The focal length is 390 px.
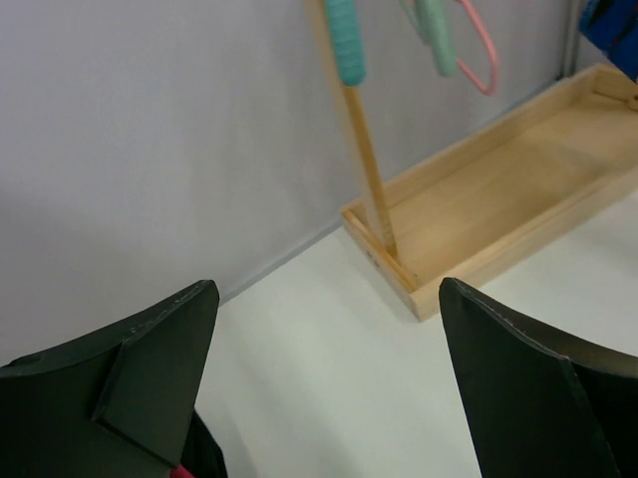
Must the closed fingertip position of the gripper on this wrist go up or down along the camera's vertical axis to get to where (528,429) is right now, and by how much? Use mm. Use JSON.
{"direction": "down", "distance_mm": 21}

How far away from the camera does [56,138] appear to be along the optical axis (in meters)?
0.45

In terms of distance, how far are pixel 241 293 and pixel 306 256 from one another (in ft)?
0.42

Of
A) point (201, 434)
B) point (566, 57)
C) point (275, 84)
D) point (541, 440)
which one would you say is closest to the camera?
point (541, 440)

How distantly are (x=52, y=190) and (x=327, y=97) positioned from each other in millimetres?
398

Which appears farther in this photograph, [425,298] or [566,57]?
[566,57]

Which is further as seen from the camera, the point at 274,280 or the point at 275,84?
the point at 274,280

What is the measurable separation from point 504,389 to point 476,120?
815 mm

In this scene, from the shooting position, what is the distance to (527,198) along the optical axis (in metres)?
0.61

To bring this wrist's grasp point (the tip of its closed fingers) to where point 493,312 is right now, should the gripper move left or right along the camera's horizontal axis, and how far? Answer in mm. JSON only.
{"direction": "right", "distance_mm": 45}

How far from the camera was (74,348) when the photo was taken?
0.08 metres

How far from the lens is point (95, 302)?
581 mm

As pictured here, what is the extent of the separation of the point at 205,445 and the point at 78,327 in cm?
34.6

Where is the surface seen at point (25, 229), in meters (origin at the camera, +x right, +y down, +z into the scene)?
(-0.376, -0.013, 0.484)

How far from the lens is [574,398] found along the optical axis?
2.62 inches

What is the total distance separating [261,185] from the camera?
0.62 metres

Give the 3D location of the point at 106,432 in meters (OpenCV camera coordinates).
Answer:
(-0.044, 0.039, 0.077)

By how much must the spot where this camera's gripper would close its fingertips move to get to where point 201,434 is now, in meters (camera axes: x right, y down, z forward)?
(-0.119, 0.170, 0.225)

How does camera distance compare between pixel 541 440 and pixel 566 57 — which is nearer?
pixel 541 440

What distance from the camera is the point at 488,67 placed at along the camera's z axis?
75.3 centimetres

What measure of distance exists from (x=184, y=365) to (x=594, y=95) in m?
0.90

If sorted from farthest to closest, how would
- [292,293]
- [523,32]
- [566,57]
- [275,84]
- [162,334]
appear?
1. [566,57]
2. [523,32]
3. [292,293]
4. [275,84]
5. [162,334]

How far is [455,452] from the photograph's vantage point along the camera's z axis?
412 millimetres

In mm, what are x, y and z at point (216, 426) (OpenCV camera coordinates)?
(-144, 252, 519)

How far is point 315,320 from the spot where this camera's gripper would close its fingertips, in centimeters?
45.2

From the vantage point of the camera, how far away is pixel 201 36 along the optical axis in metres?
0.47

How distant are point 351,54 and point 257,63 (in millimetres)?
358
